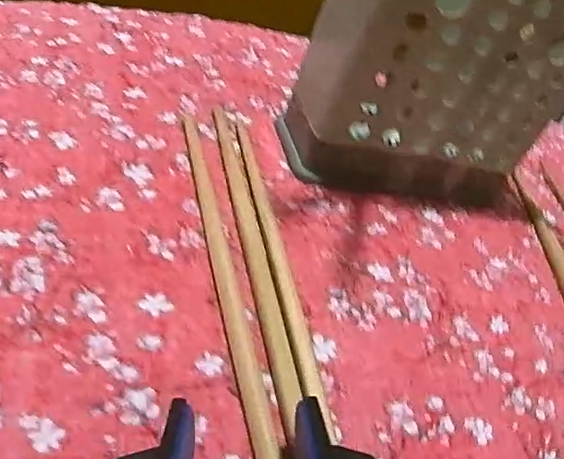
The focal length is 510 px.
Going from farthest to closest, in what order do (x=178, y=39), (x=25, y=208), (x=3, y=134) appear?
(x=178, y=39)
(x=3, y=134)
(x=25, y=208)

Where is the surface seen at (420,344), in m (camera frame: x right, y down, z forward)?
(0.052, 0.042, 0.181)

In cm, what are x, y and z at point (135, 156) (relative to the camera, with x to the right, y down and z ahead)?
(-6.2, -3.2, 20.9)

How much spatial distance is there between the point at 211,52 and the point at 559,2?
202 mm

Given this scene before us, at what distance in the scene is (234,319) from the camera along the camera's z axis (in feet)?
0.530

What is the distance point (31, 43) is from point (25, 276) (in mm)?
174

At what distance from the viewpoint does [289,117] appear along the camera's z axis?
249 mm

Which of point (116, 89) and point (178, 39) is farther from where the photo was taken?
point (178, 39)

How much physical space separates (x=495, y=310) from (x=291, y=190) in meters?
0.106

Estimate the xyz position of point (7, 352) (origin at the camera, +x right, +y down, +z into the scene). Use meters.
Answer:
(-0.080, 0.034, 0.128)

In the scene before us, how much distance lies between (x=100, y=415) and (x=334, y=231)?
0.123 m

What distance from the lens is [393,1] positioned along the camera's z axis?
6.77 inches

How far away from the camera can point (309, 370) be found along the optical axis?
0.151 metres

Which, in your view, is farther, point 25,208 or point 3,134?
point 3,134

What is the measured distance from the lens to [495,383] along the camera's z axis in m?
0.179

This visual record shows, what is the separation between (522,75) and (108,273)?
0.196m

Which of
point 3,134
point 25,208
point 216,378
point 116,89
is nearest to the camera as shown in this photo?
point 216,378

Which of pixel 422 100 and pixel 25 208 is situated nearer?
pixel 25 208

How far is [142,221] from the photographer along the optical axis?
0.599 feet

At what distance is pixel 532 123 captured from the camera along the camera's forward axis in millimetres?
234

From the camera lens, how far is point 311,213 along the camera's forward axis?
0.709 feet

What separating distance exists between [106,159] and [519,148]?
20.5 cm

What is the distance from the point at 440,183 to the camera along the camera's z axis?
0.825ft
